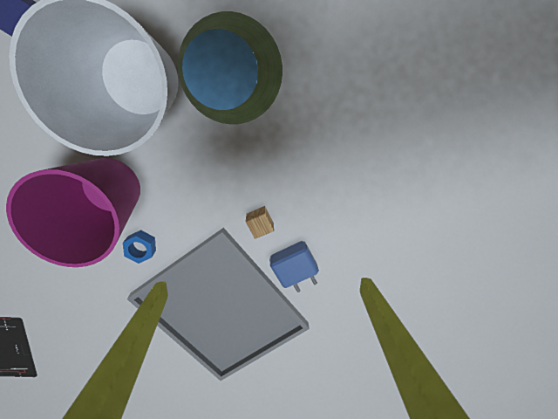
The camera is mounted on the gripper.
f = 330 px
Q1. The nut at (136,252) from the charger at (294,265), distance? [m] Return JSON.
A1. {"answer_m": 0.152}

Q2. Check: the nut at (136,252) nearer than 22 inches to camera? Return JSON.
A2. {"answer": true}

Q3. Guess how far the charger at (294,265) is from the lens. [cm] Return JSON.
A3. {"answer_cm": 31.3}

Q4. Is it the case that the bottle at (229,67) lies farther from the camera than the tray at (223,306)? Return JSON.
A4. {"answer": false}

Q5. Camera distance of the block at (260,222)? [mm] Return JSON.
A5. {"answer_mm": 296}

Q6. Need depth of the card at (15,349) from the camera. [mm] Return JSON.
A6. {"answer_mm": 364}

